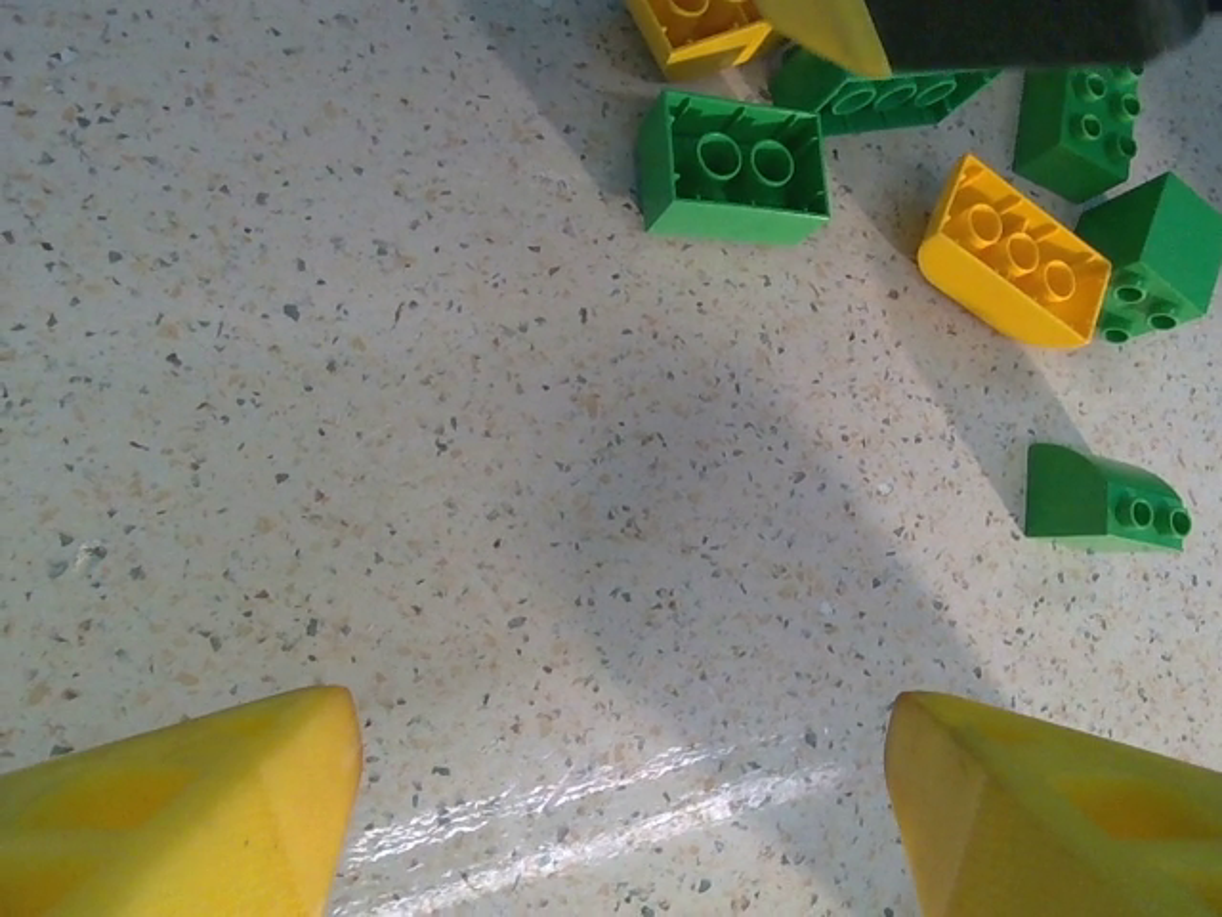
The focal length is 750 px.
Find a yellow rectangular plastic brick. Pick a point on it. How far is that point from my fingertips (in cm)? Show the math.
Where the fingertips would meet: at (621, 730), depth ≈ 9.3 cm
Yellow rectangular plastic brick: at (999, 256), depth ≈ 22.7 cm
Ahead = object depth − fingertip depth = 22.7 − 9.3 = 13.4 cm
Right of the fingertips ≈ 11.8 cm
Down from the fingertips ≈ -9.6 cm
Distance = √(ahead² + right² + down²) = √(13.4² + 11.8² + (-9.6)²) = 20.3 cm
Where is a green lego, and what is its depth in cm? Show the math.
Pixel: (728, 170)
Opposite edges: (637, 159), (825, 178)
Size in pixels = √((825 − 637)² + (178 − 159)²) = 189 px
Actual size ≈ 5.2 cm
Depth = focal length × actual size ÷ size in pixels = 750 × 5.2 ÷ 189 = 20.6 cm
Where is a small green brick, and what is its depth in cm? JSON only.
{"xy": [1075, 148], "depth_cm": 24.4}
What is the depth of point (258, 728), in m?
0.077
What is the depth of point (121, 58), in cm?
17.3
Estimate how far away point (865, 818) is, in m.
0.208
